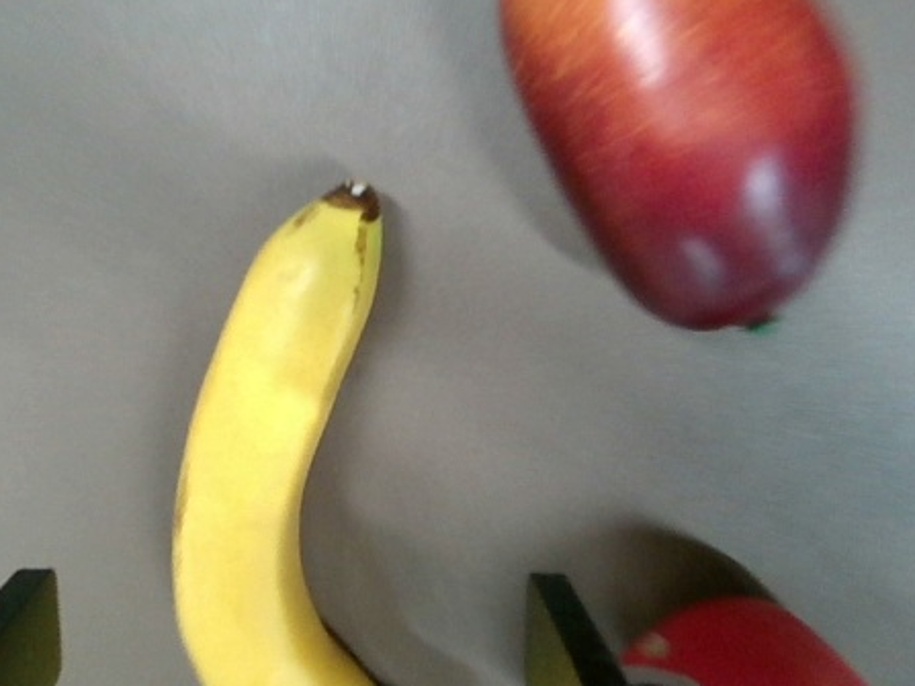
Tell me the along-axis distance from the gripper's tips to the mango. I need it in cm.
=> Close to 1.1 cm.
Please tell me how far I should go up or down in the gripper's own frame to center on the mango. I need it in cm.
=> Around 11.5 cm up, I think.
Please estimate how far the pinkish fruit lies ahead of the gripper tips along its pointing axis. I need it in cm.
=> 3.4 cm from the fingertips.
